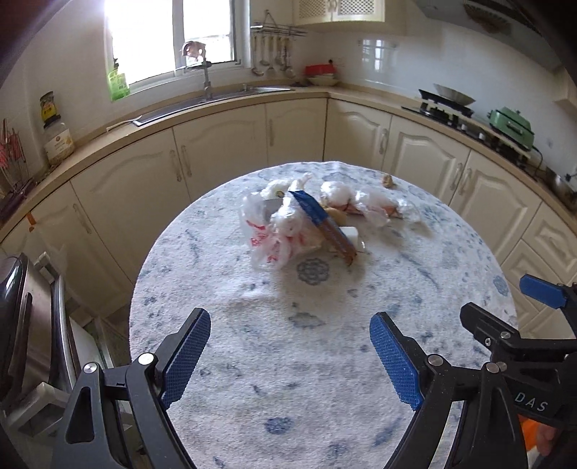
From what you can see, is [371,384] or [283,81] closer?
[371,384]

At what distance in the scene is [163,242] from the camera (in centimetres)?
29.8

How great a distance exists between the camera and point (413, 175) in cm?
92.8

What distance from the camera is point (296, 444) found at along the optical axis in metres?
0.138

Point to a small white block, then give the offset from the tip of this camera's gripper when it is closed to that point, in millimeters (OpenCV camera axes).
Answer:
[352, 236], offset (84, -55, 160)

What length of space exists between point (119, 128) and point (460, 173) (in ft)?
5.025

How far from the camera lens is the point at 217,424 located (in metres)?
0.147

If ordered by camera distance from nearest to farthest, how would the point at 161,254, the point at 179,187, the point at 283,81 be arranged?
1. the point at 161,254
2. the point at 179,187
3. the point at 283,81

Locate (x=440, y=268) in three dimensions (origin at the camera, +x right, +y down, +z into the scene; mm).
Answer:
(222, 23, 274)

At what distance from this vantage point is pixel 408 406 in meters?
0.158

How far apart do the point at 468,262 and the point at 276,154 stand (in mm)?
992

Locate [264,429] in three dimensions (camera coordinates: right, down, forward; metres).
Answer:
(-0.020, 0.152, 0.147)

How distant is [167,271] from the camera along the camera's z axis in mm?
262

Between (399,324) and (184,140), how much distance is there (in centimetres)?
86.5

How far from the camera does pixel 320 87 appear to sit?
3.730 feet

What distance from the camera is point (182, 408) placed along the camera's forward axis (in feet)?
0.503

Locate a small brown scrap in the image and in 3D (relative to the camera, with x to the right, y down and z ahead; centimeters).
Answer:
(388, 180), at (20.7, -14.7, 41.5)

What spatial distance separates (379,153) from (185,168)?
36.24 inches

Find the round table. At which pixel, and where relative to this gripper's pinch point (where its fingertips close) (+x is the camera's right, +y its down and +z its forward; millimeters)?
(252, 361), offset (-34, 68, 61)

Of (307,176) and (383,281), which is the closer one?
(383,281)
